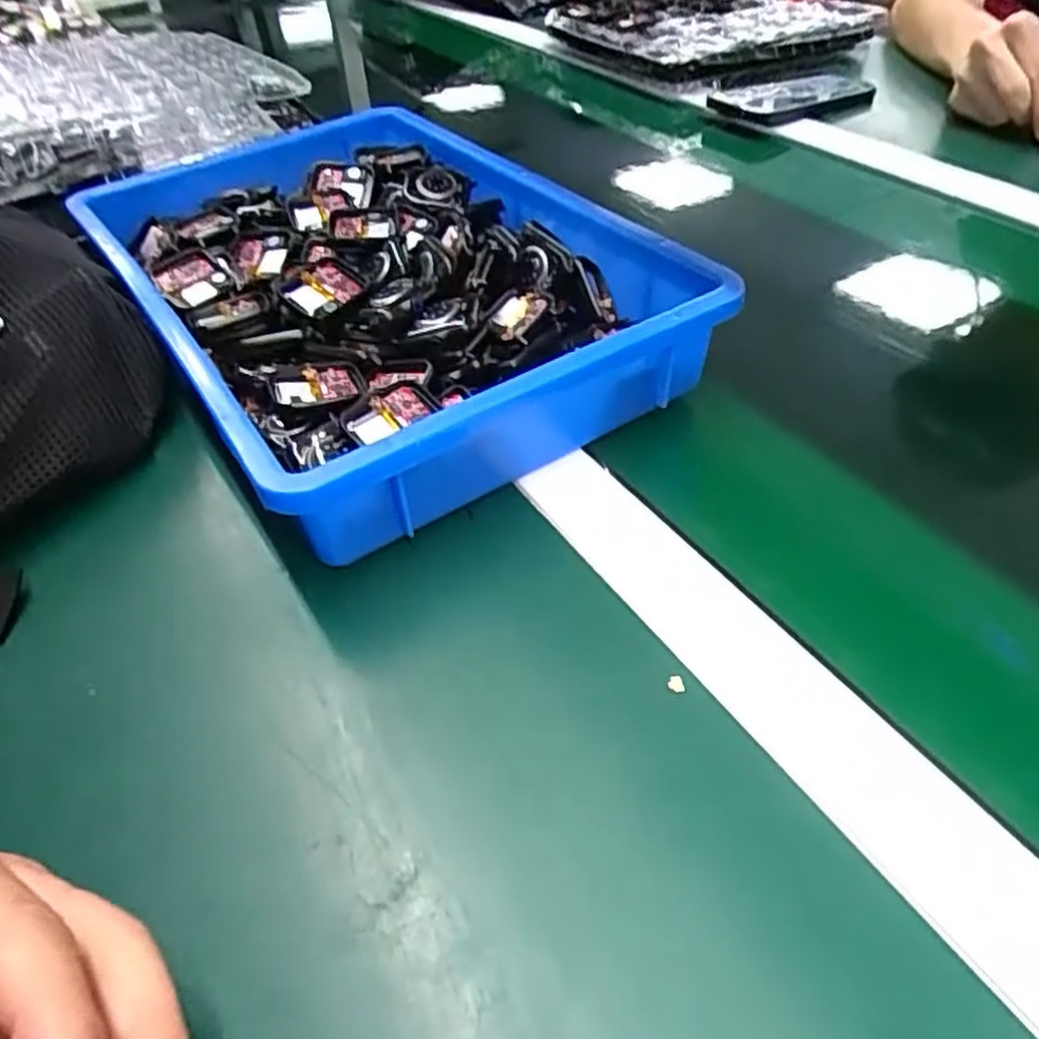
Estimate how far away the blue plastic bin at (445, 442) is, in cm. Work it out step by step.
Endpoints: (262, 508), (730, 269)
Physical size ≈ 32.2 cm
Size in the image = √((730 - 262)² + (508 - 269)²) = 525 px
Focal length ≈ 760 px
Depth = focal length × physical size / size in the image = 760 × 32.2 / 525 = 46.6 cm
